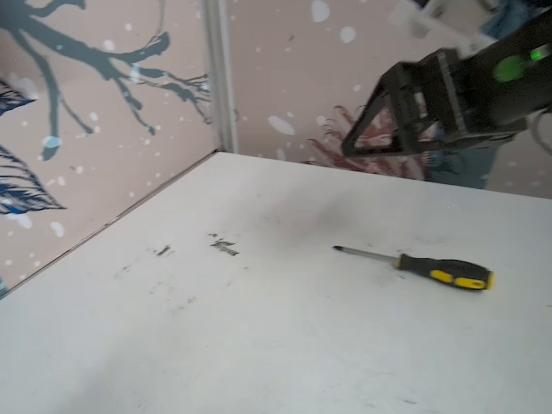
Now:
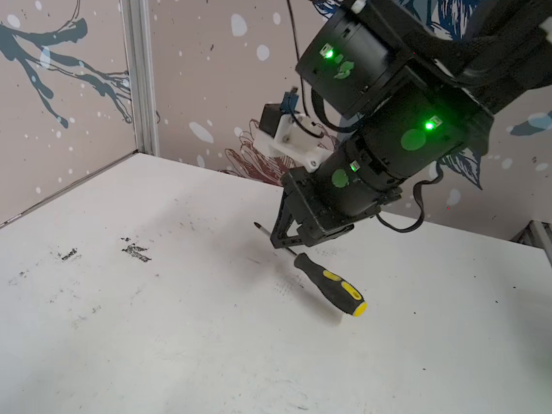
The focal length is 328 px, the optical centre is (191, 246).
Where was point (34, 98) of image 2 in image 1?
[126, 111]
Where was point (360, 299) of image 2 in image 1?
[481, 285]
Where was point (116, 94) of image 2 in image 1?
[196, 98]
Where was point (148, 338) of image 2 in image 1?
[242, 326]
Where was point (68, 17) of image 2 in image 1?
[153, 32]
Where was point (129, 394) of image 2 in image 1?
[228, 377]
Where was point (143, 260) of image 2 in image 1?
[231, 254]
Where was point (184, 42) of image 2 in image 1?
[262, 38]
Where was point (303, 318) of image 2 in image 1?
[406, 310]
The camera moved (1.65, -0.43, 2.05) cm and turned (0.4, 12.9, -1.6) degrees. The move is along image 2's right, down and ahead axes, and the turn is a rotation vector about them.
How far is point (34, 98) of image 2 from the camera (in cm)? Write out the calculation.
In image 1: (126, 111)
Lens distortion: small, but non-square pixels can throw off triangulation
Estimated depth: about 55.0 cm
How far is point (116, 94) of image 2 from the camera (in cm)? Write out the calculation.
In image 1: (196, 98)
Lens distortion: small, but non-square pixels can throw off triangulation
Estimated depth: about 69.7 cm
